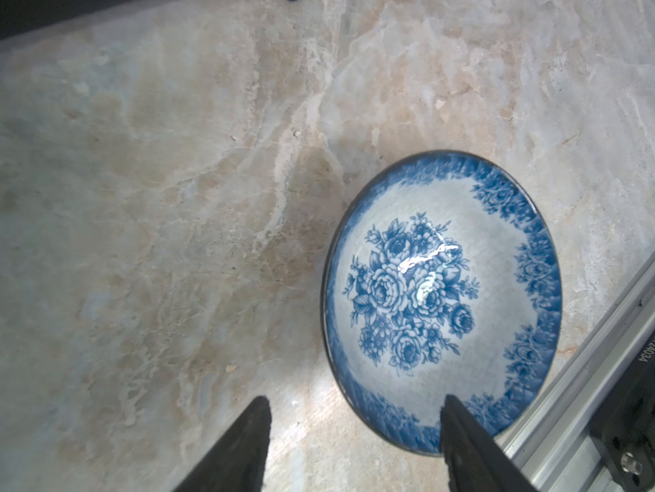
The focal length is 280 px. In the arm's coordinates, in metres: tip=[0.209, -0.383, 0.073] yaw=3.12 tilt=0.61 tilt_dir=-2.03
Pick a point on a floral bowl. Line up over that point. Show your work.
Floral bowl: at (443, 288)
Going straight down, the gripper lands at: (349, 404)
Error right in the image ≈ 0.071 m
Error up in the image ≈ 0.037 m
Image right, in the arm's axes = (cos(yaw), sin(yaw)) = (cos(3.12), sin(3.12)) = (-1.000, 0.022)
Image up, in the arm's axes = (-sin(yaw), cos(yaw)) = (-0.022, -1.000)
Move = error right × image right + error up × image up = 0.071 × (-1.000, 0.022) + 0.037 × (-0.022, -1.000) = (-0.072, -0.035) m
Goal = tip + move = (0.209, -0.383) + (-0.072, -0.035) = (0.137, -0.418) m
Length of the move = √((-0.072)² + (-0.035)²) = 0.080 m
Lined up before the move (within 0.02 m)? 0.080 ≥ 0.02, so no
